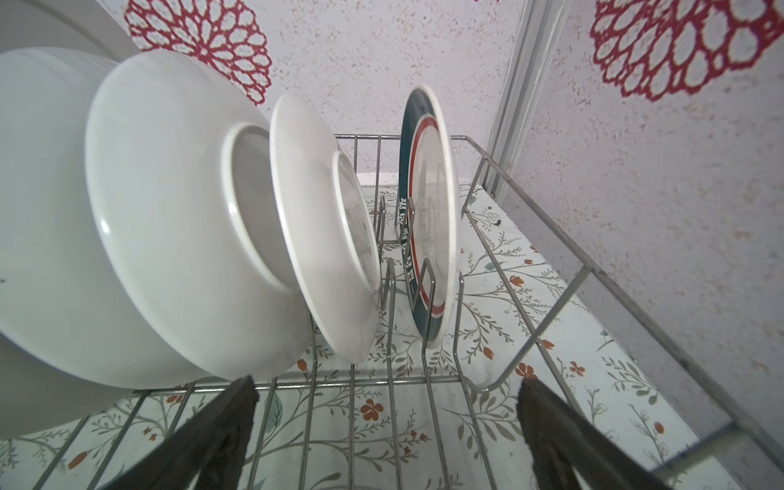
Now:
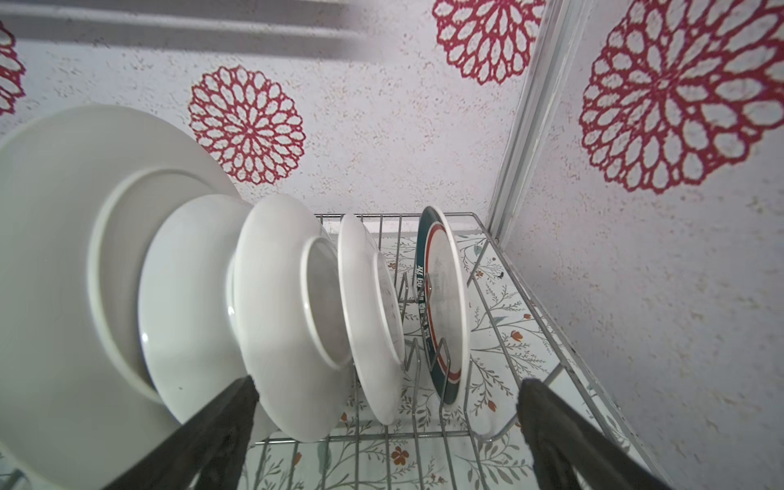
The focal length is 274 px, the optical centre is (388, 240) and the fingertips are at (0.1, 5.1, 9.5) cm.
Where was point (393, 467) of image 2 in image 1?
[361, 423]
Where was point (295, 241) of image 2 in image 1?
[212, 123]
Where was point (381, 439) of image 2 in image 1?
[348, 391]
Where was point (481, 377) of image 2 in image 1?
[475, 322]
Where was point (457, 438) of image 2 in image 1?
[445, 387]
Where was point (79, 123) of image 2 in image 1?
out of view
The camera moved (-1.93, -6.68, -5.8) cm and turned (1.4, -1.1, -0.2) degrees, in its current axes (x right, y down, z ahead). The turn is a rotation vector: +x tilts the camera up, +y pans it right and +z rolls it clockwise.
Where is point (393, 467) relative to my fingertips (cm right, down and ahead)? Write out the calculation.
Same point in image 1: (361, 423)
Lens distortion: small, but non-square pixels can throw off triangulation
Depth by eye ≈ 24.6 cm
Right of the camera ≈ 0.4 cm
Down from the camera ≈ 19.0 cm
From the fingertips = (right, down, depth) - fingertips = (0.4, 19.0, 24.6) - (0.1, 5.1, 9.5) = (0.3, 13.9, 15.1) cm
If I closed now, would that point be between the fingertips? no
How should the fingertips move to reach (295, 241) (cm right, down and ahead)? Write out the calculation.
Same point in image 1: (212, 123)
Lens distortion: small
With the camera's turn undone = (212, 123) rotated by (-1.4, 1.1, 0.2) degrees = (221, 132)
Shift in y = 132 - 241 = -109 px
Pixels from centre = 132 - 240 = -108 px
Depth = (focal length · move down - pixels from centre · move ahead) / shift = (274 · (-6.68) - (-108) · (-5.8)) / (-109) = (-1830.32 - 626.4) / (-109) = -2456.72 / (-109) = 22.5 cm
Right of the camera = (x - centre x) · depth / focal length = (295 - 388) · 22.5 / 274 = -7.6 cm
Down from the camera = (y - centre y) · depth / focal length = (241 - 240) · 22.5 / 274 = 0.1 cm
From the fingertips = (right, down, depth) - fingertips = (-7.6, 0.1, 22.5) - (0.1, 5.1, 9.5) = (-7.7, -5.0, 13.0) cm
If I closed now, would that point be between the fingertips? no
